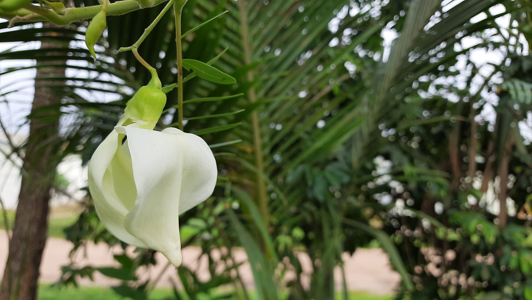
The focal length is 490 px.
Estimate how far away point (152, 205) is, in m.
0.183
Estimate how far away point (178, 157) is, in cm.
19.1
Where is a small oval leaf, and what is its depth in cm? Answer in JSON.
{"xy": [208, 72], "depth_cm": 23.4}
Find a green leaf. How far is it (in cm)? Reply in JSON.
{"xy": [212, 98], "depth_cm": 24.5}
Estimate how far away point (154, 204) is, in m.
0.183
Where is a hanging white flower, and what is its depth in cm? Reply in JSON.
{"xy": [149, 178], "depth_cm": 17.9}
